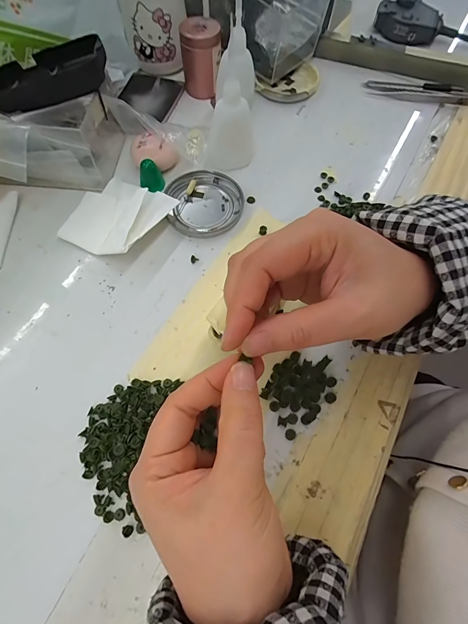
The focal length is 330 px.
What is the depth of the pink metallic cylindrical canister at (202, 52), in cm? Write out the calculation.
Edges: (199, 16), (199, 99)
True size ≈ 9.7 cm
Apparent size = 99 − 16 = 83 px
Depth = focal length × true size ÷ apparent size = 330 × 9.7 ÷ 83 = 38.6 cm
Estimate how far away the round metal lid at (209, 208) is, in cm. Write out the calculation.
Edges: (164, 193), (243, 193)
True size ≈ 7.9 cm
Apparent size = 243 − 164 = 79 px
Depth = focal length × true size ÷ apparent size = 330 × 7.9 ÷ 79 = 33.0 cm
